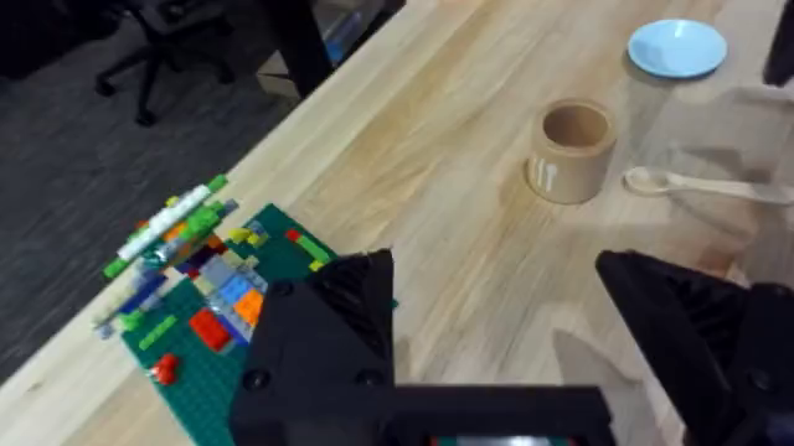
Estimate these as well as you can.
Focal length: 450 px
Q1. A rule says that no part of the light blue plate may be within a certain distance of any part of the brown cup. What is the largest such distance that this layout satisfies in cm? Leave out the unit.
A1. 11.5

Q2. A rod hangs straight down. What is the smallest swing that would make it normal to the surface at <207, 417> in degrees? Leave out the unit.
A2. 2

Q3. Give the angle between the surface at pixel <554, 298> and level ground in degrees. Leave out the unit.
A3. 0

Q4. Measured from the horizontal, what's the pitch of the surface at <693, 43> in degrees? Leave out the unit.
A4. 12

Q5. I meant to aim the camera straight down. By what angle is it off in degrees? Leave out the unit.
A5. 35

